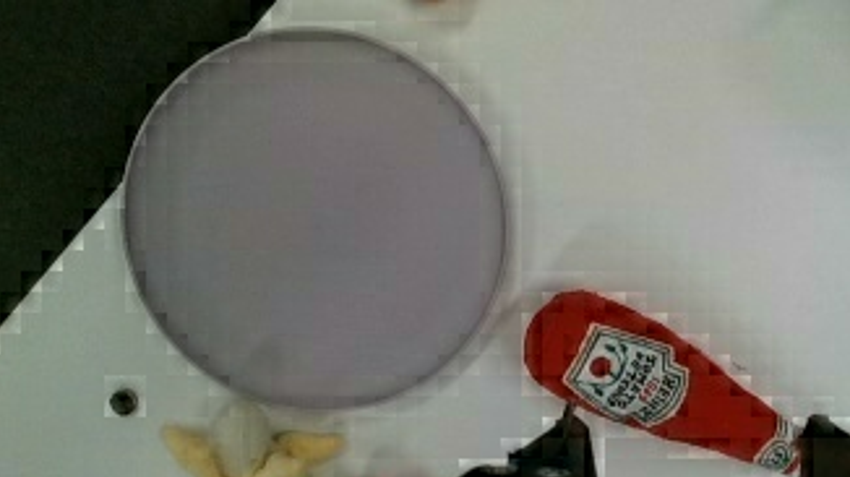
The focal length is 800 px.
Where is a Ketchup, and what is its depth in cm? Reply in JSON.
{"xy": [655, 384], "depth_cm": 48.4}
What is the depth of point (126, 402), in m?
0.53
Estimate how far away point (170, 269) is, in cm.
48.7
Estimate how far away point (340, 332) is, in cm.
51.3
